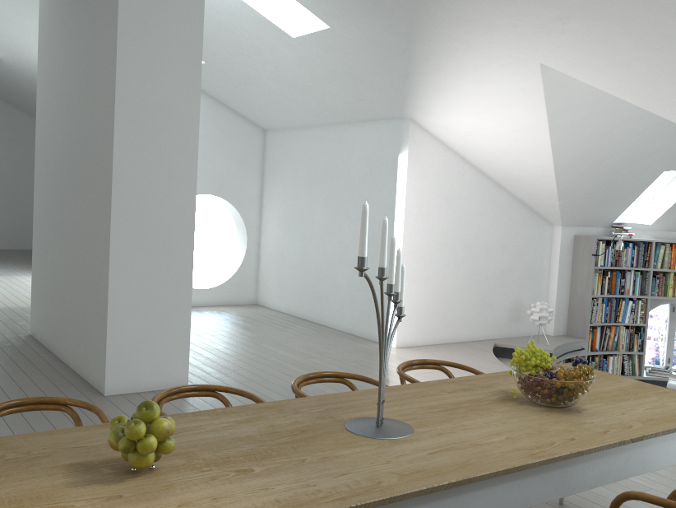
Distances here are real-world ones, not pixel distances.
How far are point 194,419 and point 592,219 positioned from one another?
803 centimetres

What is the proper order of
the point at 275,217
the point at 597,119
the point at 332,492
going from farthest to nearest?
the point at 275,217 → the point at 597,119 → the point at 332,492

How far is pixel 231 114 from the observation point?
416 inches

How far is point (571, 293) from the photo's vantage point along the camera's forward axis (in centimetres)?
982

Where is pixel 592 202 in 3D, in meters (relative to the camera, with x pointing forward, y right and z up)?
(9.14, 3.21, 0.64)

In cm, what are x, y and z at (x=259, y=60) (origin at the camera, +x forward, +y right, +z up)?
(833, -90, 221)

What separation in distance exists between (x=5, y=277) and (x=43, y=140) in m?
5.89

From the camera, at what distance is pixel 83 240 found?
20.8 ft

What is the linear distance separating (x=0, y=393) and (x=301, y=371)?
2.60 m

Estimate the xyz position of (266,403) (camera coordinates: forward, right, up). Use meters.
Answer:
(3.05, -0.30, -0.62)

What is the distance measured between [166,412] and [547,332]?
19.6ft

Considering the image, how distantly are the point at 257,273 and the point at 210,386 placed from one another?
24.7 ft

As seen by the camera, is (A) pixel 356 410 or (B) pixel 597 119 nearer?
(A) pixel 356 410

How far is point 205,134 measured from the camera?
10367mm

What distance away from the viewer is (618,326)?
32.6 feet

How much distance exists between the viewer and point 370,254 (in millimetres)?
8757

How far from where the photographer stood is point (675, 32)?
191 inches

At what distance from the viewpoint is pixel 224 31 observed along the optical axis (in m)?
7.95

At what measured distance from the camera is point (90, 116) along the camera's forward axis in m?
6.17

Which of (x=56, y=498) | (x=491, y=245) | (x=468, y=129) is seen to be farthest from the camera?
(x=491, y=245)

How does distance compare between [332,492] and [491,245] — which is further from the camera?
[491,245]

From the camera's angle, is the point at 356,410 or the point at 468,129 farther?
the point at 468,129

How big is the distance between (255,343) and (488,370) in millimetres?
2568
